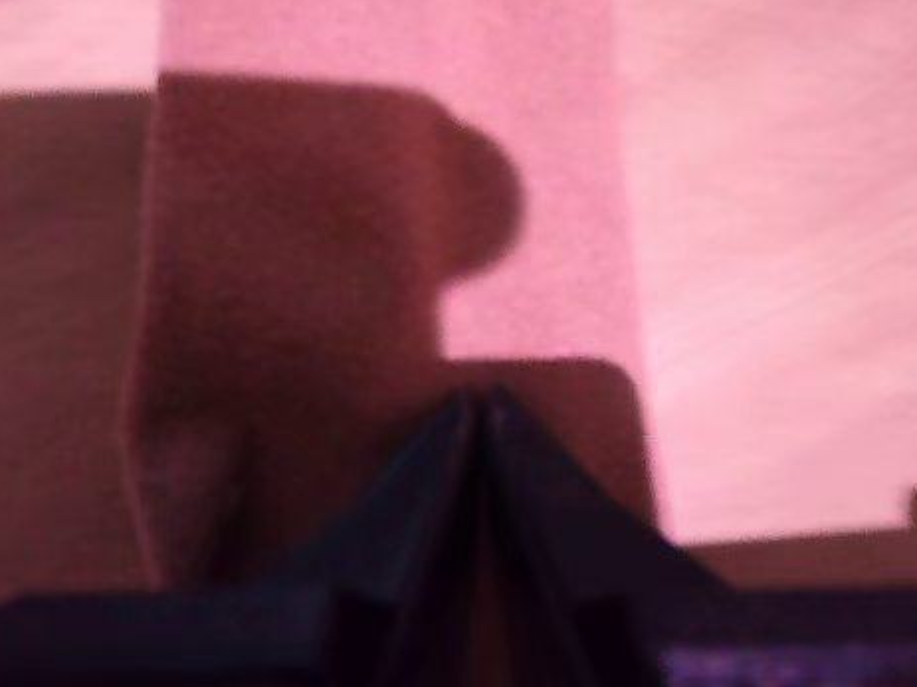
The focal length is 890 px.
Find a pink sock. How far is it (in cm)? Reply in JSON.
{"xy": [385, 113], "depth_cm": 13.7}
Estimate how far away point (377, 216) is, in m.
0.134
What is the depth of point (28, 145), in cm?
12.9
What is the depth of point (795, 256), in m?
0.152
